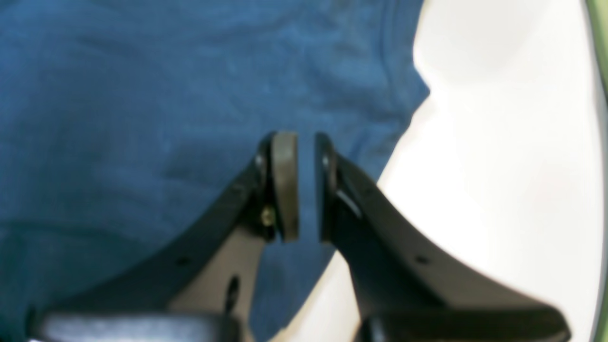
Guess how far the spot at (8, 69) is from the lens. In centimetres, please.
The camera is 16.5cm from the spot at (8, 69).
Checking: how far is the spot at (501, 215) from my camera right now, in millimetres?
169mm, roughly.
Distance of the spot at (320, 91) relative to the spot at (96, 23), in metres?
Just about 0.159m.
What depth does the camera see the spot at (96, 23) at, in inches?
It's about 6.9in away.
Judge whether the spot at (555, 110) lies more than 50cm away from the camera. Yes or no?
No.
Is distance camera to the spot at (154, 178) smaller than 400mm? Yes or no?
Yes.
